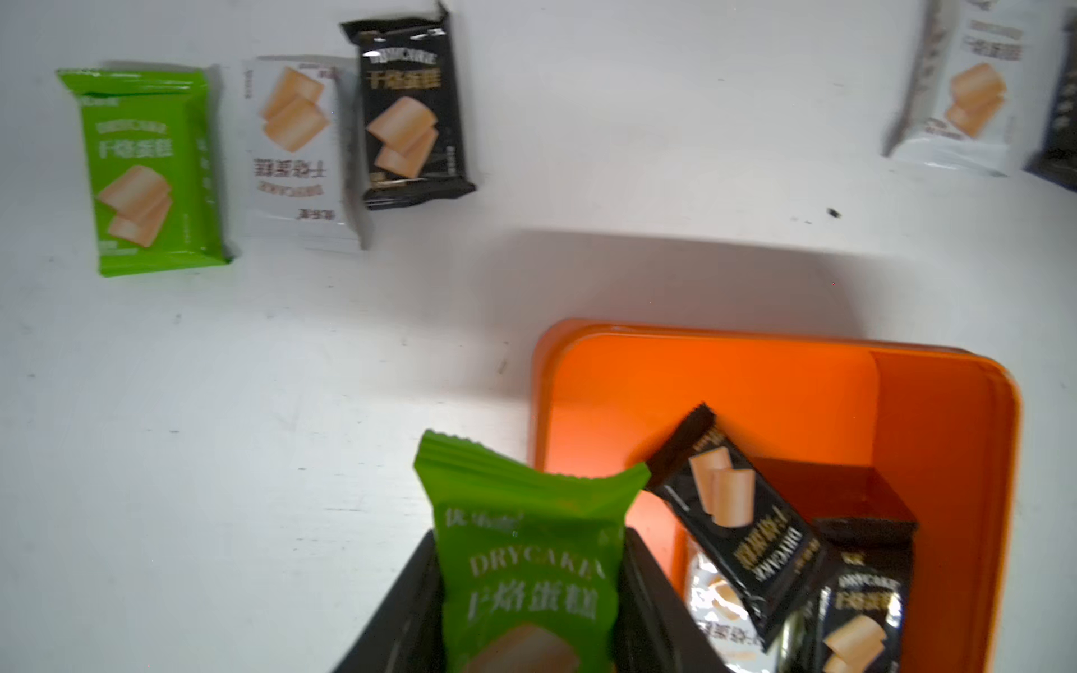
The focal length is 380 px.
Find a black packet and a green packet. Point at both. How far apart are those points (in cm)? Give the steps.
Black packet: at (405, 47), depth ~ 16.3 cm
Green packet: at (143, 110), depth ~ 16.4 cm
Gap across the image ~ 11.7 cm
Depth gap = 16.4 - 16.3 = 0.1 cm
Total distance = sqrt(gap across the image**2 + depth gap**2) = sqrt(11.7**2 + 0.1**2) = 11.7 cm
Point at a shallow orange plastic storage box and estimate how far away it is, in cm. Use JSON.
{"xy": [910, 410], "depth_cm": 18.2}
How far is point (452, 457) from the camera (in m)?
0.081
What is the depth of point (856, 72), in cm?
19.2
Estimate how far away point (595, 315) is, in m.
0.192
